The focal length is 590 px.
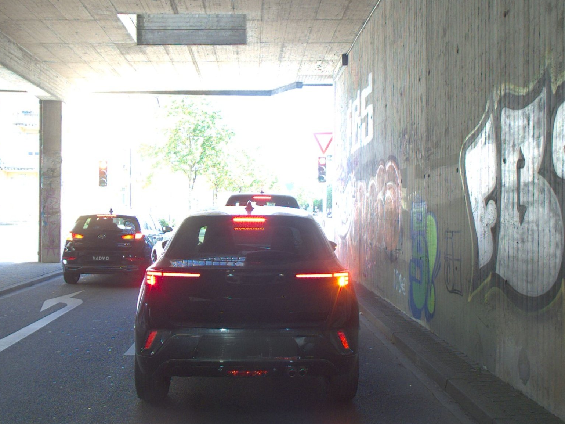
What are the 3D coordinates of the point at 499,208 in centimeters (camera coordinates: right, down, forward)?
(195, -3, 534)

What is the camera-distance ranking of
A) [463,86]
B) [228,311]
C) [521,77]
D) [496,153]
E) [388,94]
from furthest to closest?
[388,94], [463,86], [496,153], [521,77], [228,311]

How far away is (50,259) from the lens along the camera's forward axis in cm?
1523

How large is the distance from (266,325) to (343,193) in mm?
10340

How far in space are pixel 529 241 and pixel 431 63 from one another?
126 inches

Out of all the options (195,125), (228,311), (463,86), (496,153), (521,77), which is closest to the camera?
(228,311)

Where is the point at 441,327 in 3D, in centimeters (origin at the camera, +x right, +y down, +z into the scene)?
(187, 130, 702)

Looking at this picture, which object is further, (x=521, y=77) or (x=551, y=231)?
(x=521, y=77)

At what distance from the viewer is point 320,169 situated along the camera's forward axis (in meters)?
19.5

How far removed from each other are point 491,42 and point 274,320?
130 inches

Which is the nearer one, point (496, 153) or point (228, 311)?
point (228, 311)

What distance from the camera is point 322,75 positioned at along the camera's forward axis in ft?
51.7

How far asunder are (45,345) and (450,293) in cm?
456

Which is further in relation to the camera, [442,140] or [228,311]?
[442,140]

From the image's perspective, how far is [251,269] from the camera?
425 centimetres

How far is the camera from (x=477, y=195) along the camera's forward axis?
19.3 ft

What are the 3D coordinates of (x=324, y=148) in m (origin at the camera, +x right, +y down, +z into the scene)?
(1.40, -2.02, 19.70)

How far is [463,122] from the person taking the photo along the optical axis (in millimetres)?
6268

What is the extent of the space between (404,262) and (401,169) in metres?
1.31

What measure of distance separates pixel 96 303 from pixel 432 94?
5.99 m

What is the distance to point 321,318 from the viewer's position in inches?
168

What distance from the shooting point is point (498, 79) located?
540 centimetres

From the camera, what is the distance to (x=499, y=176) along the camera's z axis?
5371mm
